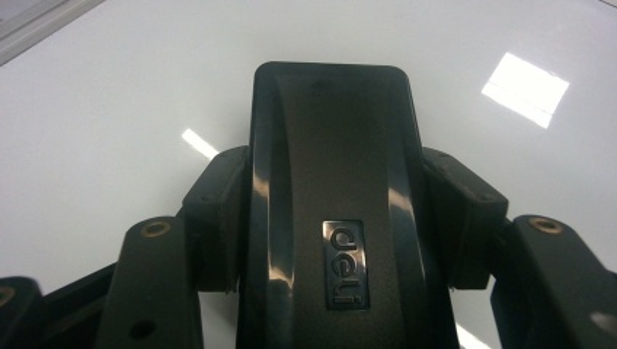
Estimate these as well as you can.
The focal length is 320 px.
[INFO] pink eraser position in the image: No pink eraser in this image
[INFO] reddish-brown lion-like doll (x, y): Not in this picture
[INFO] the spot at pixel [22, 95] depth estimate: 12.9 cm
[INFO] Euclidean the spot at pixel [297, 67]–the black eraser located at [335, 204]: 4.6 cm
